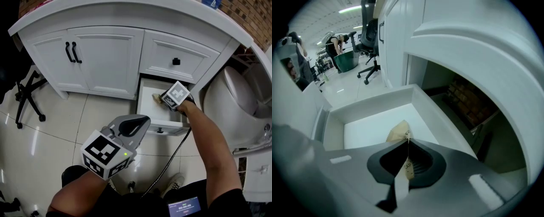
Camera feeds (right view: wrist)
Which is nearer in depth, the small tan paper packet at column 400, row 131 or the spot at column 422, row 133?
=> The small tan paper packet at column 400, row 131
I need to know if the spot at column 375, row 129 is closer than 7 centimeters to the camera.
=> No
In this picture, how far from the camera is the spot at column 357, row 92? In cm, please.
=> 70.2 centimeters
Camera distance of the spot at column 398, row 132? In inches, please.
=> 4.8 inches
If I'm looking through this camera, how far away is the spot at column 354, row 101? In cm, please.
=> 12.4 centimeters
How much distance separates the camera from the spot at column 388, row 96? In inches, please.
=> 6.2 inches
